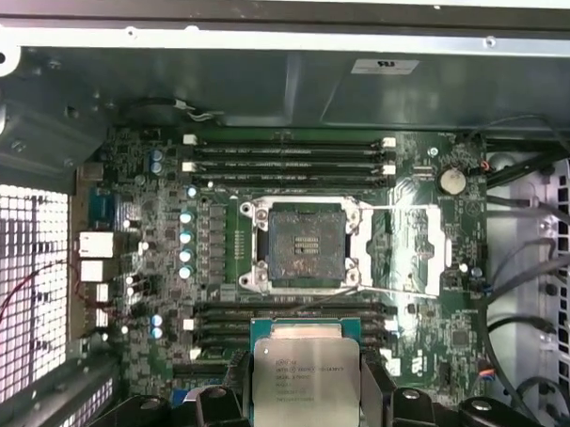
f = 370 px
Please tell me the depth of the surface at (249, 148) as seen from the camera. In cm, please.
28.8 centimetres
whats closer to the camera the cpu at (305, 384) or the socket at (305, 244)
the cpu
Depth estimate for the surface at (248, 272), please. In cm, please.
28.6 centimetres
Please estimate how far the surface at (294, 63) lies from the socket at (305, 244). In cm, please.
14.2 centimetres
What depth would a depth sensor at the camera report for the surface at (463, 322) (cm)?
29.0 centimetres
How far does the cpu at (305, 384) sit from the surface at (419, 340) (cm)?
17.4 centimetres
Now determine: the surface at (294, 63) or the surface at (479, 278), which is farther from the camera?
the surface at (479, 278)
